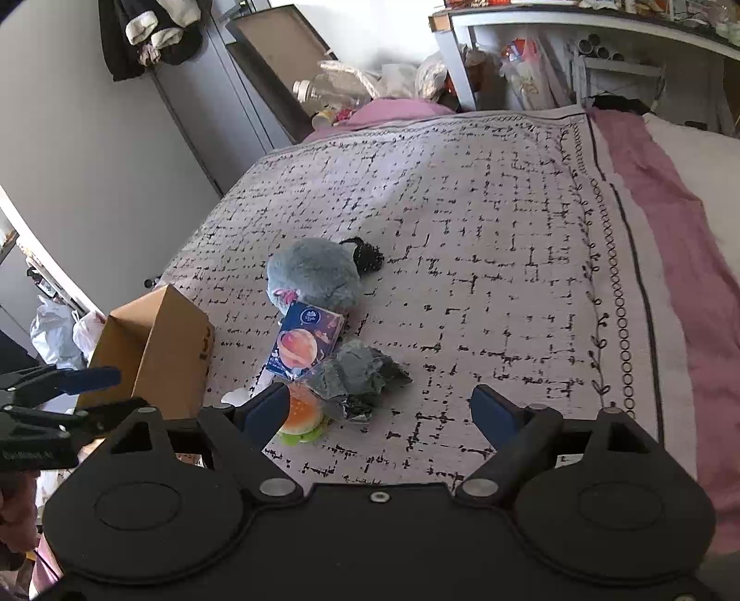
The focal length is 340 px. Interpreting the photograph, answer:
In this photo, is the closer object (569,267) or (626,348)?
(626,348)

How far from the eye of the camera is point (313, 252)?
0.326m

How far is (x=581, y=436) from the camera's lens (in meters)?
0.073

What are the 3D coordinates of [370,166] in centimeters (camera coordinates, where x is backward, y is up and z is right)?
(-58.1, 24.6, -1.7)

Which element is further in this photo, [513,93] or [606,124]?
[513,93]

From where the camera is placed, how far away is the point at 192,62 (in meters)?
1.090

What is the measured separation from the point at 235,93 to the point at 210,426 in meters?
1.593

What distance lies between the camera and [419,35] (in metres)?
0.877

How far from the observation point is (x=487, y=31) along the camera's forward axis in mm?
793

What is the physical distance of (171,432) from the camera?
74 millimetres

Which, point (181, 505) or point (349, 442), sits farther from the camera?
point (349, 442)

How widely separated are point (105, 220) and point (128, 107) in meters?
0.553

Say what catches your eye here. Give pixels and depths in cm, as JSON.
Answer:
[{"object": "patterned bedspread", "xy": [486, 221], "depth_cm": 38.5}]

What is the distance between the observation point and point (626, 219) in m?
0.332

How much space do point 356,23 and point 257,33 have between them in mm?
359

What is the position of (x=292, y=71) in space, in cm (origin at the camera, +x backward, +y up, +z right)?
(-84.6, 70.2, -26.5)

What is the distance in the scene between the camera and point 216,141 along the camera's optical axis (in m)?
1.441

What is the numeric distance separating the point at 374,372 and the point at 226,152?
1.657 m
